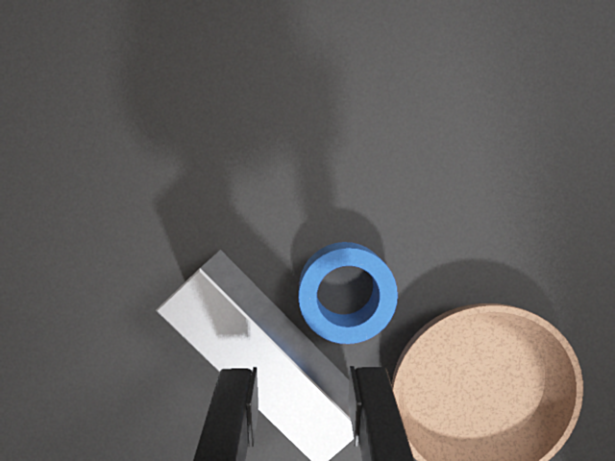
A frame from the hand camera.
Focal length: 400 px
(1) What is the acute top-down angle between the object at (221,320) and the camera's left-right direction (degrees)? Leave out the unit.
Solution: 47
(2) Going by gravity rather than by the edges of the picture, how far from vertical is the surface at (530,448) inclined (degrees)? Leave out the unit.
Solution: 19
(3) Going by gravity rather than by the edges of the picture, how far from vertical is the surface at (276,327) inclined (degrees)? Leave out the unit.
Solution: 0
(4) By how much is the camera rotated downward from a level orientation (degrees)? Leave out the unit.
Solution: 82
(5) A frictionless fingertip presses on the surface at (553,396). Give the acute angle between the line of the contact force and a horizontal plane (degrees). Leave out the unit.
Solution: 33
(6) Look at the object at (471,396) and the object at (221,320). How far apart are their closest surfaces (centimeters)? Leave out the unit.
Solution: 1.9
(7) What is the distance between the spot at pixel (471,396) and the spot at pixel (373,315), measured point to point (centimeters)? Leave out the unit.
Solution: 8.0
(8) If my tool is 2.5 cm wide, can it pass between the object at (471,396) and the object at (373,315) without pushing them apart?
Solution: No
